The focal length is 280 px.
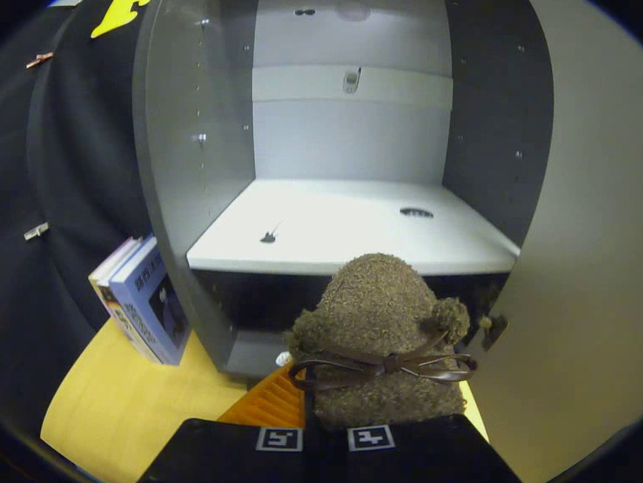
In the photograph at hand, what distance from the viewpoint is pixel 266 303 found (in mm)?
423

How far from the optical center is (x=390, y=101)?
0.39 metres

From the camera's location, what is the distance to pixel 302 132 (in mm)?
423

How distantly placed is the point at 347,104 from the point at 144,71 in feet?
1.10

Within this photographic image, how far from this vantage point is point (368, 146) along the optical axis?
43.3 cm

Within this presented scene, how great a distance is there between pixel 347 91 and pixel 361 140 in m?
0.10

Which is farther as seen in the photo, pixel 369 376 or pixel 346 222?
pixel 346 222

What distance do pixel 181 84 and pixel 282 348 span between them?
36.4 cm

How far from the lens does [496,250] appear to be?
244 millimetres

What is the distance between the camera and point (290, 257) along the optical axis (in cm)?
22.3

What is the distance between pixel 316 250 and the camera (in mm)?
237

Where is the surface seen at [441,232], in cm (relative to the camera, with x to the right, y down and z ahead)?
(13.1, -1.1, 28.0)

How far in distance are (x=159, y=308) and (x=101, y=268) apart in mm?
126

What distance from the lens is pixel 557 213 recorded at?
17.5 centimetres

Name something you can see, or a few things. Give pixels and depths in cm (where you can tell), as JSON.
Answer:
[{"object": "brown fuzzy shoe", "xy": [378, 323], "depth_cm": 12.2}, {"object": "cabinet door", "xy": [614, 264]}, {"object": "yellow wooden tabletop", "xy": [126, 407], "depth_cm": 29.9}, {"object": "grey shoe cabinet", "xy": [185, 146], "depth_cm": 21.0}]

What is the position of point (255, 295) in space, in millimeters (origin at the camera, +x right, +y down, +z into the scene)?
(-109, 102, 434)

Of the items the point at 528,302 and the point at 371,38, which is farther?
the point at 371,38

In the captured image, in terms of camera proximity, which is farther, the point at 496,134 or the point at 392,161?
the point at 392,161
